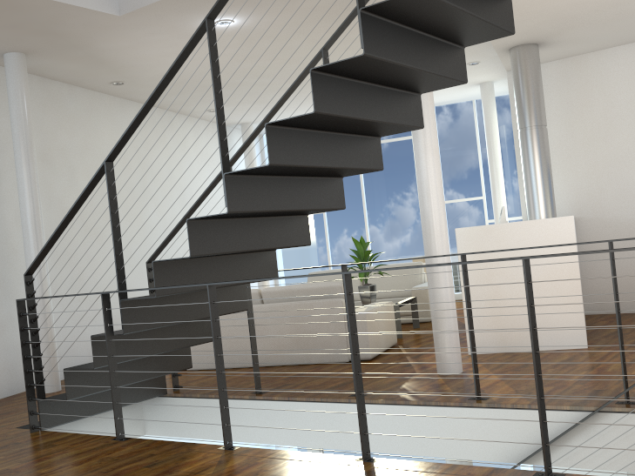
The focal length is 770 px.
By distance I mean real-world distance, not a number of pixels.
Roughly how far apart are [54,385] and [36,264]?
1.65 metres

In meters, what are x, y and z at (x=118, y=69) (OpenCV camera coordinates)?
(-1.59, -1.35, 6.17)

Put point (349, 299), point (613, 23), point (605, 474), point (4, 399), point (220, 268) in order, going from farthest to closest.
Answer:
point (613, 23) → point (4, 399) → point (605, 474) → point (220, 268) → point (349, 299)

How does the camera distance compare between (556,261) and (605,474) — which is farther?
(556,261)

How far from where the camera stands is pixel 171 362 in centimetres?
455

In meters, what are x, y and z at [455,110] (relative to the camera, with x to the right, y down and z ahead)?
(1.70, -1.57, 9.53)

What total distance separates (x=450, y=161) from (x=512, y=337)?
15.8 ft

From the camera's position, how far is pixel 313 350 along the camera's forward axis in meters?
5.41

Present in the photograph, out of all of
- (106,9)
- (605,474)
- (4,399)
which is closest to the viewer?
(605,474)

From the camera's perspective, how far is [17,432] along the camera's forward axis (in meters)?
4.07

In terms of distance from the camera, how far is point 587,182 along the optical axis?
658 cm

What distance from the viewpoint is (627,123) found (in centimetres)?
637

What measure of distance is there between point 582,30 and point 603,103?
94 centimetres

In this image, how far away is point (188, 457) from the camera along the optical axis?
125 inches

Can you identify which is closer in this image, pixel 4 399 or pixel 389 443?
pixel 389 443

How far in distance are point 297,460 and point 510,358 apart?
7.31ft

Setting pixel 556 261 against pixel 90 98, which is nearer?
pixel 556 261

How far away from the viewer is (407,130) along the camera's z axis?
3.72m

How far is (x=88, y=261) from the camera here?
6463 millimetres

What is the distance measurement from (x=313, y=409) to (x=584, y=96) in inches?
154

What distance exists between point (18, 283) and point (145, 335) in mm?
2014

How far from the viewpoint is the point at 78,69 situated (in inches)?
238

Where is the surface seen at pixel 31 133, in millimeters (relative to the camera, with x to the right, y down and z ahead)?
(-2020, -739, 5450)
